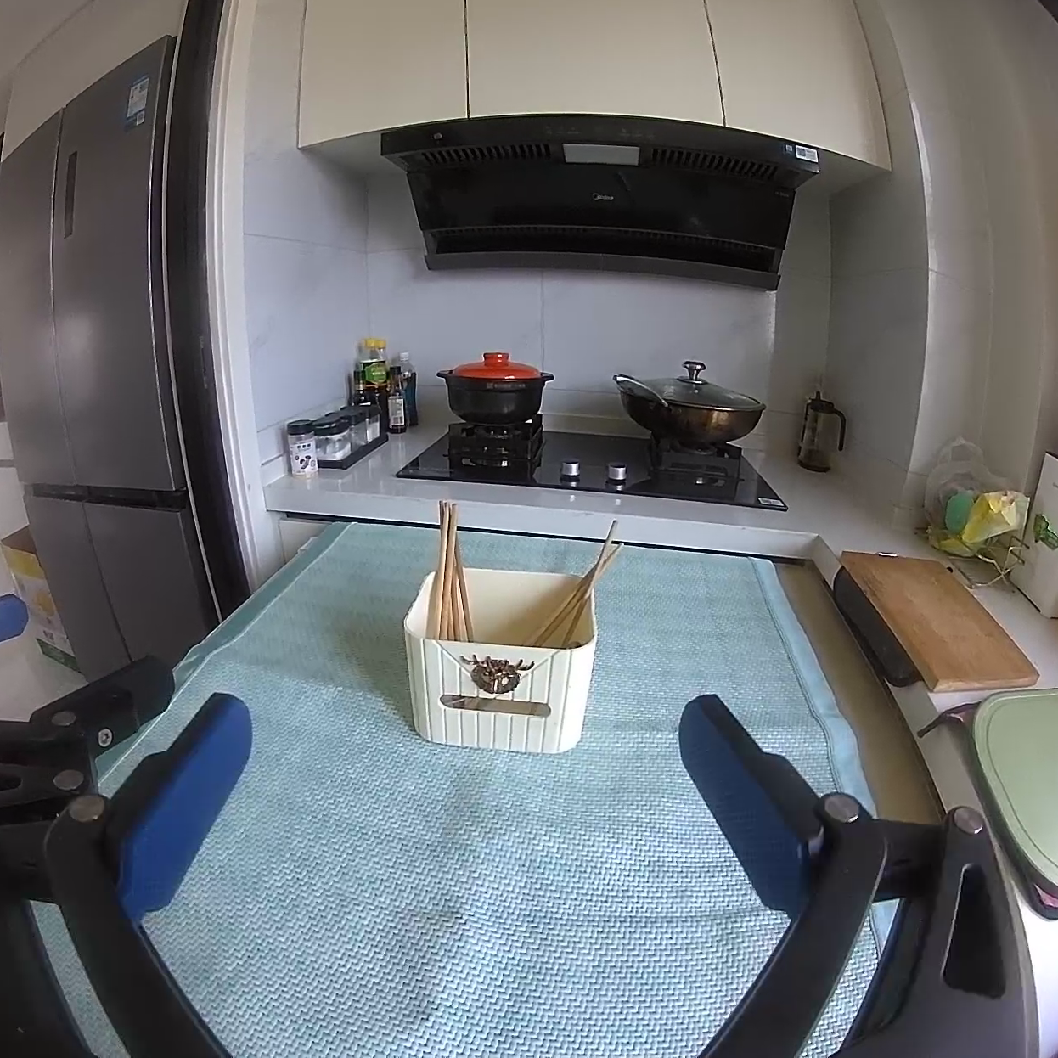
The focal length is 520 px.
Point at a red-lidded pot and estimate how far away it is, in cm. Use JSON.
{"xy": [492, 389], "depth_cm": 102.6}
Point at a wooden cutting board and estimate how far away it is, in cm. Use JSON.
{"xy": [907, 607], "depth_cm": 47.9}
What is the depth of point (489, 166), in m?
0.93
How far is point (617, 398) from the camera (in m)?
1.29
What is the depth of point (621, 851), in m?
0.35
